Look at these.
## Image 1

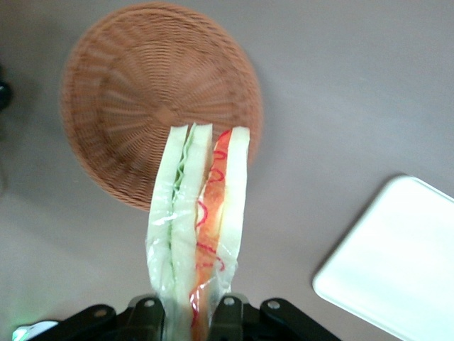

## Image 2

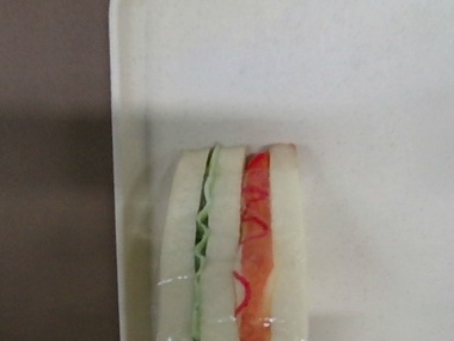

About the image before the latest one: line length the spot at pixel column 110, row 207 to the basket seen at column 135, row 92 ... 0.214 m
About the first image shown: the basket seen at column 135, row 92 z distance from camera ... 0.423 m
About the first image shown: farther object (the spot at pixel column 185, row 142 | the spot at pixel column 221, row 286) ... The spot at pixel column 185, row 142
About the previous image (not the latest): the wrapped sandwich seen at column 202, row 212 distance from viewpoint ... 0.127 m
